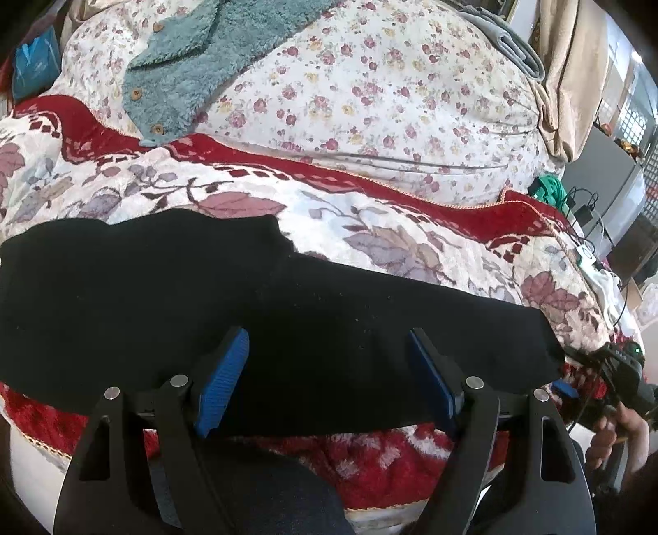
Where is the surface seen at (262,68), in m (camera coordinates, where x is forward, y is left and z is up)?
(0.365, 0.123, 0.388)

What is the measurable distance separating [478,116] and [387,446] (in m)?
0.705

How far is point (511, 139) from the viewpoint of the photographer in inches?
19.51

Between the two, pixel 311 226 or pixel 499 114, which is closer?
pixel 311 226

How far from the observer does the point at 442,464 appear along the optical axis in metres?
0.141

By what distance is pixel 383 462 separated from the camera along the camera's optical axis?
13.6 cm

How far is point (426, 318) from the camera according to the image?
0.185 metres

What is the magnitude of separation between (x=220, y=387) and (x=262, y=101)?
474 millimetres

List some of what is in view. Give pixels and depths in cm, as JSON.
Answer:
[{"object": "bed", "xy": [411, 255], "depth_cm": 27.8}]

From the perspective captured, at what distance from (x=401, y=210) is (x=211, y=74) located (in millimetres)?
423

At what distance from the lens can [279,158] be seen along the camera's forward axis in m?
0.437

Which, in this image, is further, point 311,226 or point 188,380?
point 311,226

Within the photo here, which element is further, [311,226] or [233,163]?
[233,163]

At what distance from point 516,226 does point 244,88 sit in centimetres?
63.5

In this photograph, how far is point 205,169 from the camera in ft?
0.980

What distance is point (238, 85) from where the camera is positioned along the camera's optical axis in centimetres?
36.5

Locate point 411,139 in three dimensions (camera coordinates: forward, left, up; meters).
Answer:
(0.454, -0.177, 0.269)

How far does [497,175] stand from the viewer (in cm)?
50.4
